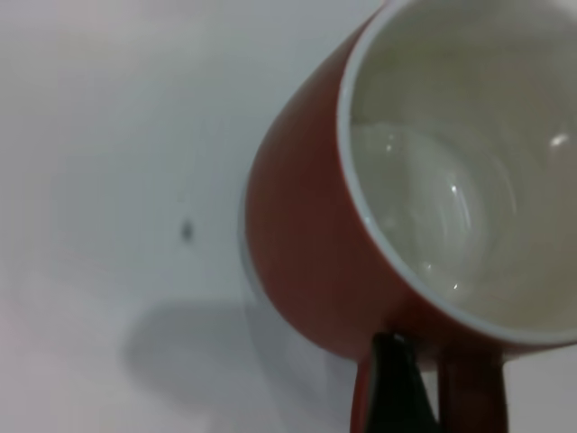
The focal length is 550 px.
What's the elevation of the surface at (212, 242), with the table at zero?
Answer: Roughly 0.000 meters.
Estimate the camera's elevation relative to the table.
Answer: Roughly 0.185 meters.
